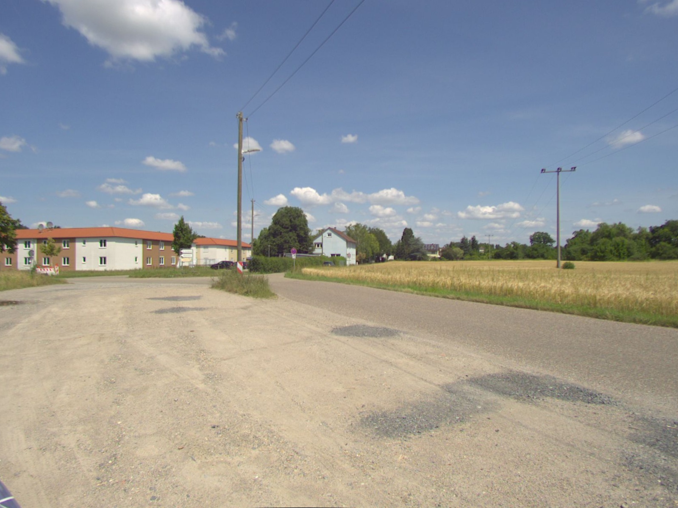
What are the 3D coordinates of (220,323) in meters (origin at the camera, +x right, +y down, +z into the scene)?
(-2.83, 1.61, 9.87)

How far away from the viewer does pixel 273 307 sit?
13078mm

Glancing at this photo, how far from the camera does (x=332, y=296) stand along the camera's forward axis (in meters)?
15.8

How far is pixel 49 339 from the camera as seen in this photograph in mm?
7904

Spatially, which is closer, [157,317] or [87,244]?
[157,317]

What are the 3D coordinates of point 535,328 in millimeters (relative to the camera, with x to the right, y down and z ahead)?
(3745, 1391, 8446)

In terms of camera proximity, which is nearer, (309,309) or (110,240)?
(309,309)

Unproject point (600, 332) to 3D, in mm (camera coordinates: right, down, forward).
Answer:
(4627, 1365, 7927)

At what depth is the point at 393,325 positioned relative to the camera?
9.19 meters

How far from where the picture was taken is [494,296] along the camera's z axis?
45.5 ft

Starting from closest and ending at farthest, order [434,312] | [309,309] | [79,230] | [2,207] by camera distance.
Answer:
1. [434,312]
2. [309,309]
3. [2,207]
4. [79,230]

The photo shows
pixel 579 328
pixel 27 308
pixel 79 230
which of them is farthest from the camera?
pixel 79 230

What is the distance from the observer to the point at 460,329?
27.9 ft

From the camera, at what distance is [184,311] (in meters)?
12.3

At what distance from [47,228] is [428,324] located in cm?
8146

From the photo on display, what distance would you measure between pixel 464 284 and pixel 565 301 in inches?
160

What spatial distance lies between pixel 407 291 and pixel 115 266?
205ft

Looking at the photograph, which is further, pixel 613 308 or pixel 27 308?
pixel 27 308

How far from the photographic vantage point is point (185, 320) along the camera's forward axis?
10.3 m

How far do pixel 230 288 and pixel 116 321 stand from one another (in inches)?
314

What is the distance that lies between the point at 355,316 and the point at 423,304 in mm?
2910

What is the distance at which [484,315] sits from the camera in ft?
33.7

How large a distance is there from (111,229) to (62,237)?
26.3 feet
